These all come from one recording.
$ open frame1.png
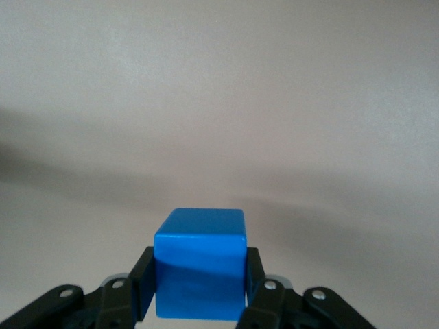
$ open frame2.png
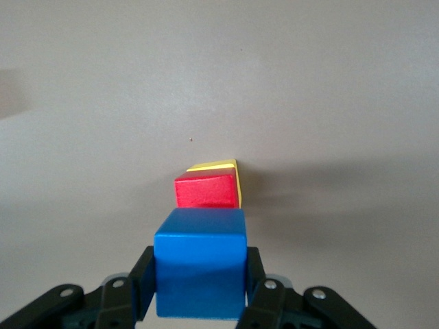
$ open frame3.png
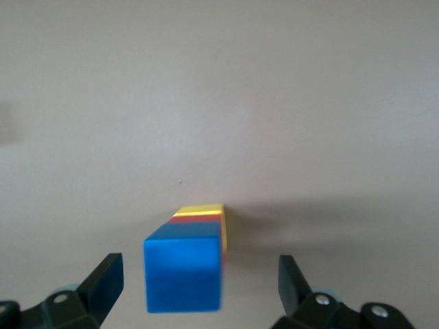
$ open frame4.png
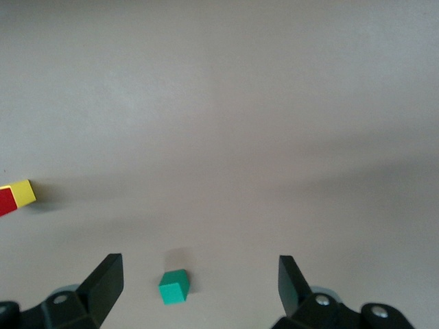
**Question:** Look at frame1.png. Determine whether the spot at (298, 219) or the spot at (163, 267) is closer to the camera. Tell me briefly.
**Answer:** The spot at (163, 267) is closer to the camera.

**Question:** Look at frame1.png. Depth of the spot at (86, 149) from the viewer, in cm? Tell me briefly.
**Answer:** I'd estimate 35.2 cm.

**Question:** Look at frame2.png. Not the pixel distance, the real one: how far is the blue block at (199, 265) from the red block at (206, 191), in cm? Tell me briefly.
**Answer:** About 8.7 cm, straight-line.

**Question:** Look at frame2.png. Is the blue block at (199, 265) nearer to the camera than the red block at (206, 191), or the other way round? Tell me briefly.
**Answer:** The blue block, it seems.

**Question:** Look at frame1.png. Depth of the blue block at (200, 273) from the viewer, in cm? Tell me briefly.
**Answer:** Its depth is about 13.5 cm.

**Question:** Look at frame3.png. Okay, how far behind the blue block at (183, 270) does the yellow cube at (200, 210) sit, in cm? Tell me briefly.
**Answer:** That's about 12.8 cm.

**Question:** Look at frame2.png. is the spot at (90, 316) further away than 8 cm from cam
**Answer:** yes

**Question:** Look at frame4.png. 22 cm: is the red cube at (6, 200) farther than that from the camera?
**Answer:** yes

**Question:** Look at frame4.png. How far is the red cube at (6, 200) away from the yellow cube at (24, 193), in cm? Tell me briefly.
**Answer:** Around 4.4 cm.

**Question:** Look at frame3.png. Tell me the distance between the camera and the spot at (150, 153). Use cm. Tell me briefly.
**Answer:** That's 32.3 cm.

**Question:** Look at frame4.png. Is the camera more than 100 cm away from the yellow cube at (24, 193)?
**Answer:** no

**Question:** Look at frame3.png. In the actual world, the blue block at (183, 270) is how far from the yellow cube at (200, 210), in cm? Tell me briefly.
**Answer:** 12.9 cm

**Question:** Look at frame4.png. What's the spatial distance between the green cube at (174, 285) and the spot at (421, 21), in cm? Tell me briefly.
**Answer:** Just about 68.3 cm.

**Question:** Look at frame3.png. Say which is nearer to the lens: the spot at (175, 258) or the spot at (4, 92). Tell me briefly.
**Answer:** Going with the spot at (175, 258).

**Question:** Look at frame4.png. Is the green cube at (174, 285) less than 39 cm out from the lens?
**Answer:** no

